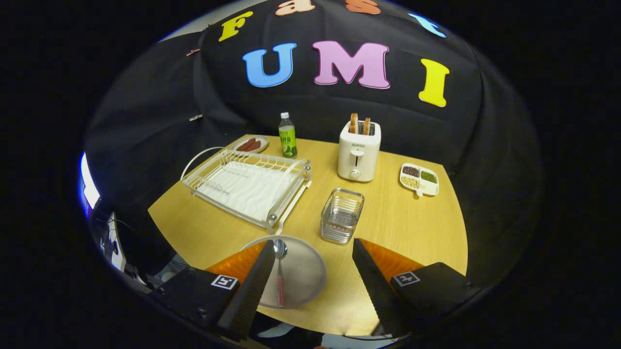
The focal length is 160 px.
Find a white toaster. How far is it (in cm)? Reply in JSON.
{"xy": [359, 146], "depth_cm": 41.3}
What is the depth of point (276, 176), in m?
0.514
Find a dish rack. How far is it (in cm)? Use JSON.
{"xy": [249, 182], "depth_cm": 49.6}
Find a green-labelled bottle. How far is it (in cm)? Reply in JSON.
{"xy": [285, 127], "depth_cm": 53.8}
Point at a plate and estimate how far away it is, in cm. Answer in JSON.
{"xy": [302, 264], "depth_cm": 26.7}
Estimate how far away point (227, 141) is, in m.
1.020
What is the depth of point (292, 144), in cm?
58.5
